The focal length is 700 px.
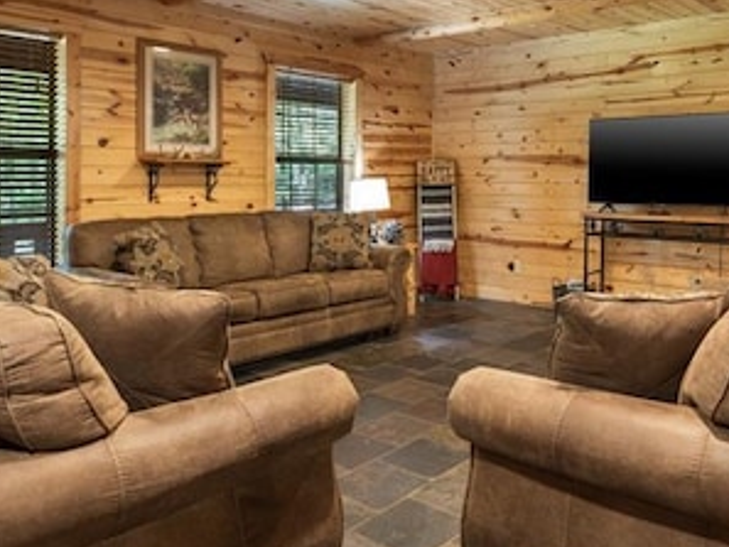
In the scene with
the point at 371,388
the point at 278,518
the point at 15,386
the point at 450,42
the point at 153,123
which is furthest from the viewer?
the point at 450,42

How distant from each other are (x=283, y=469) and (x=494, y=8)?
4.10 m

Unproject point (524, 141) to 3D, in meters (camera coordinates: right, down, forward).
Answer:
(1.50, -1.24, 6.25)

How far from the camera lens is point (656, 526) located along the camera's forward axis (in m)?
1.57

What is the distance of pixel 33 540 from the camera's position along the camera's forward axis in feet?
4.59

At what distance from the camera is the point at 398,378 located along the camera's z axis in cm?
410

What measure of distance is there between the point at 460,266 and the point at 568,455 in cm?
520

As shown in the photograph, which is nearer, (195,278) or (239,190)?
(195,278)

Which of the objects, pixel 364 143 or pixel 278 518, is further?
pixel 364 143

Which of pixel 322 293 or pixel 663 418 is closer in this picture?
pixel 663 418

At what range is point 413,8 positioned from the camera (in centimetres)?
497

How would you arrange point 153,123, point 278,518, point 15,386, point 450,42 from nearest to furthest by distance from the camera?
point 15,386
point 278,518
point 153,123
point 450,42

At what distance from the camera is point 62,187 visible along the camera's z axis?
14.9 feet

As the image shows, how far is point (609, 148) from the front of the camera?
5.50 meters

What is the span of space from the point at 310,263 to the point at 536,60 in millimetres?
2861

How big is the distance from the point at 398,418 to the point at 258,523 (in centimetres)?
172

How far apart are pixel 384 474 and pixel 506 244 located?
157 inches

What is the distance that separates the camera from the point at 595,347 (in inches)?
70.6

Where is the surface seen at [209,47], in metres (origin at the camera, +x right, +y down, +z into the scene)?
(-1.13, -1.68, 5.12)

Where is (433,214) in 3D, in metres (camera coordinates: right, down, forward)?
(0.68, -0.58, 6.61)

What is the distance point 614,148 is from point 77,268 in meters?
4.03

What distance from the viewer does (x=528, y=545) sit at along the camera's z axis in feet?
5.99

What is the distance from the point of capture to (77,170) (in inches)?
180
